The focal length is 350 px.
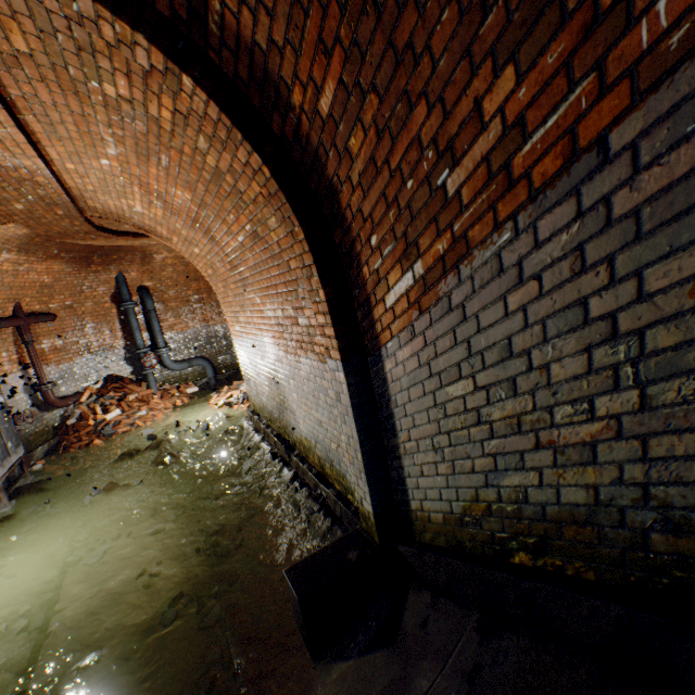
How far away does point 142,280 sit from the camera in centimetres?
987

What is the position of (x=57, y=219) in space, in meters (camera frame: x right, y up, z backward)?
(-4.57, 2.01, -5.47)

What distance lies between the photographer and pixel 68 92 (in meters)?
2.59

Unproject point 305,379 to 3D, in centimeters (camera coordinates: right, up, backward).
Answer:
(-48, -36, -396)

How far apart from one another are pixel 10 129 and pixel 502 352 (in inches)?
166

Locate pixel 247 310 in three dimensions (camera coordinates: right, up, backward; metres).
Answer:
(-1.54, 0.58, -5.34)

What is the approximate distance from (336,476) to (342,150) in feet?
10.7

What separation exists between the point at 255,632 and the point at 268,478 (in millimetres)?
2248

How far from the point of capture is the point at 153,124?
2.69m

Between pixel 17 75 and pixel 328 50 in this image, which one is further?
pixel 17 75

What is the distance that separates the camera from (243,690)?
8.73 ft

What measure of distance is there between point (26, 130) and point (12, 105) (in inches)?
16.3

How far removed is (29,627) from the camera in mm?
3537

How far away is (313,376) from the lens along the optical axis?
3715mm

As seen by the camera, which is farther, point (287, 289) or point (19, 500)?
point (19, 500)

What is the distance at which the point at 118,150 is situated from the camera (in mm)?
3354

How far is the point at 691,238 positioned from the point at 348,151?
157 cm

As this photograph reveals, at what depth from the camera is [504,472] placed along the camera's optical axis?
1.75m

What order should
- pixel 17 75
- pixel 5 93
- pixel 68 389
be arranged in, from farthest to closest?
1. pixel 68 389
2. pixel 5 93
3. pixel 17 75

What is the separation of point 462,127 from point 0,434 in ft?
26.5

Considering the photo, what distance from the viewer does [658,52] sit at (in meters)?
0.90

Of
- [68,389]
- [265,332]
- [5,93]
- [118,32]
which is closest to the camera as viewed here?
[118,32]

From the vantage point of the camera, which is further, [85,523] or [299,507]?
[85,523]
